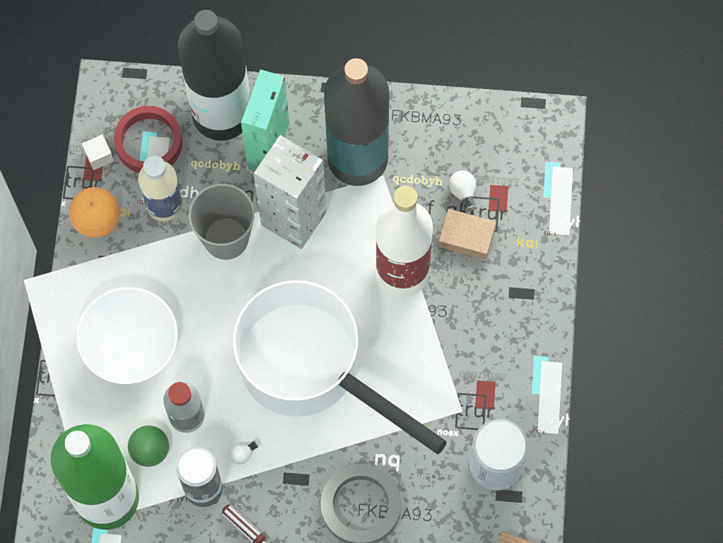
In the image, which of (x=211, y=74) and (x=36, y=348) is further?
(x=36, y=348)

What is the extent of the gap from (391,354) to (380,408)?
5.93 inches

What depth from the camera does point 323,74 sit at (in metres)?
4.114

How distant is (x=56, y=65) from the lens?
4.123 m

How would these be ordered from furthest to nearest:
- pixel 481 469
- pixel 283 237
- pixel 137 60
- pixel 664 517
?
1. pixel 137 60
2. pixel 664 517
3. pixel 283 237
4. pixel 481 469

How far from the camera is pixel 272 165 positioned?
283.2 cm

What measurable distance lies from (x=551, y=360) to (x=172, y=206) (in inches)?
22.66

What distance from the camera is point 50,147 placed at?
4.068m

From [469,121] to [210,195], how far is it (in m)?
0.405

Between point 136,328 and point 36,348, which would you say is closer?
point 136,328

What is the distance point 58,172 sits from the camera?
405.1 cm

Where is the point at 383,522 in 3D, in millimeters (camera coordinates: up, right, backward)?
(-339, 30, -2859)

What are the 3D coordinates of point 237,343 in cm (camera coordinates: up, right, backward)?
(-9.9, -17.0, -289.9)

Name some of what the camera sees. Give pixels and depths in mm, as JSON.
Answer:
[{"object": "bottle", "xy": [160, 189], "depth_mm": 2920}, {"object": "ball", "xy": [148, 446], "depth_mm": 2862}]

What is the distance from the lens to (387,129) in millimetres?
2927

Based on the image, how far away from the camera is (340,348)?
295.9 centimetres

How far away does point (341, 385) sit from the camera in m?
2.855

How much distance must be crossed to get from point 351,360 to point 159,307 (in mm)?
293
